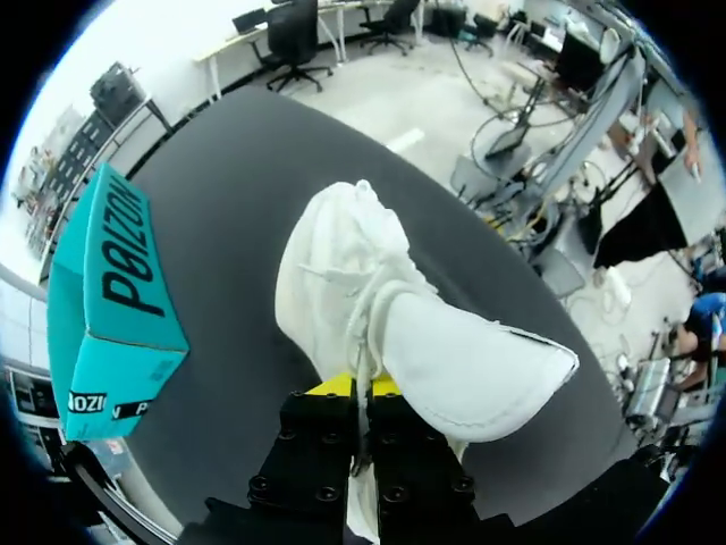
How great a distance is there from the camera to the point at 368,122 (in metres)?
1.404

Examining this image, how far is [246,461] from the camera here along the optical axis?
0.643 ft

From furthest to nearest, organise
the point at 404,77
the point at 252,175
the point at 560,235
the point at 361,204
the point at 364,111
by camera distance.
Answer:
the point at 404,77, the point at 364,111, the point at 560,235, the point at 252,175, the point at 361,204

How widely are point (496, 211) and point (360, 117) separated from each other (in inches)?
45.56

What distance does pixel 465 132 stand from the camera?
4.393ft

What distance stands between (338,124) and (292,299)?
0.334 meters

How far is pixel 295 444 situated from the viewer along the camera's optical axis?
6.5 centimetres

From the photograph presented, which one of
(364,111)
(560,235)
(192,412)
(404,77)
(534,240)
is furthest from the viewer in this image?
(404,77)

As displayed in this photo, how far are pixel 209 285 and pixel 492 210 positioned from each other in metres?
1.092

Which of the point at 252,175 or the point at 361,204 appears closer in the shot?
the point at 361,204

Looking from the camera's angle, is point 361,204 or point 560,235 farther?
point 560,235

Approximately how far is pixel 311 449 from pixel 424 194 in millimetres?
292

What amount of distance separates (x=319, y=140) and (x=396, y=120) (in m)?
1.408

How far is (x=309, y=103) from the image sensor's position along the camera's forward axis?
5.053 feet

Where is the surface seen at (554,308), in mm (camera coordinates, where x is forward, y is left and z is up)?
(230, -236, -36)

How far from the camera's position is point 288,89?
1658 millimetres

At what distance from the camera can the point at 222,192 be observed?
1.033ft

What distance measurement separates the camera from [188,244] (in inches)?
11.41

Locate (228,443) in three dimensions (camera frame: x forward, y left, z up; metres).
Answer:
(0.203, 0.165, -0.198)

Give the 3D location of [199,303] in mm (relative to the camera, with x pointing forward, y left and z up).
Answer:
(260, 218, -32)

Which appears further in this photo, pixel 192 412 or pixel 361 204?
pixel 192 412

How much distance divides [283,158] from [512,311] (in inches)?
15.04

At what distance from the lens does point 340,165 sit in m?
0.310
